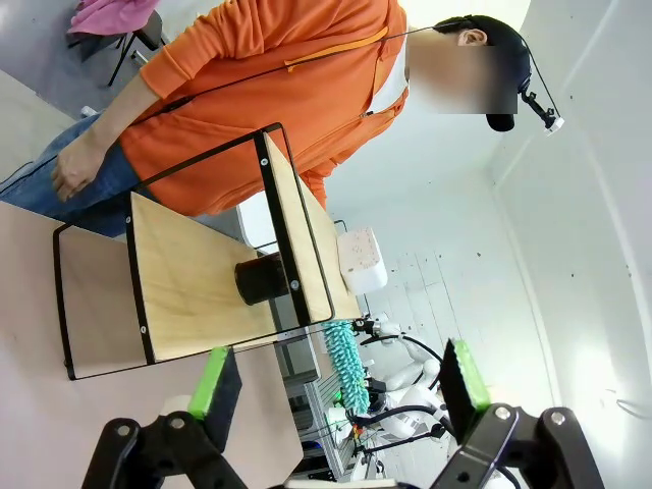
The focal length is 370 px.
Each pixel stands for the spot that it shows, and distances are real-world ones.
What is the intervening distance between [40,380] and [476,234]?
388.8 cm

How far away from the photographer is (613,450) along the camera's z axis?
1988 mm

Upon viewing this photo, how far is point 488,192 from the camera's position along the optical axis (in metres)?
3.73

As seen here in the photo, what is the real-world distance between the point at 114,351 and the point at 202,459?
19.97 inches

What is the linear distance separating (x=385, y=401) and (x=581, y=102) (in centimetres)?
199.7

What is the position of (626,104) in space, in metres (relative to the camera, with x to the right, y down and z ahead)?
(1.509, -0.734, 1.313)

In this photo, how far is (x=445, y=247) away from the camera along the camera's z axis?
3739 millimetres

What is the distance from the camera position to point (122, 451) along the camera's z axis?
76mm

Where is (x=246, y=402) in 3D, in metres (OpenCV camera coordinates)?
(-0.197, 0.376, 0.844)

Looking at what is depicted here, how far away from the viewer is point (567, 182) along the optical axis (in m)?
2.18

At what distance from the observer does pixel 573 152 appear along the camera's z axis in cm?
199.4

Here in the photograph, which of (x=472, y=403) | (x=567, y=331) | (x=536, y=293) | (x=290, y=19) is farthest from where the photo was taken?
(x=536, y=293)

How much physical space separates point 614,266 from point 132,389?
252.2 centimetres

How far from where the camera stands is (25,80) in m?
1.33

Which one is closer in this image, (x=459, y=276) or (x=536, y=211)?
(x=536, y=211)

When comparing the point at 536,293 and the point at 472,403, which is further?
the point at 536,293

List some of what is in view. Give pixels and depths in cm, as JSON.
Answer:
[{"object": "shelf", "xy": [194, 285], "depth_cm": 48.9}]

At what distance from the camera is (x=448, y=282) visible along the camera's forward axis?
12.059ft
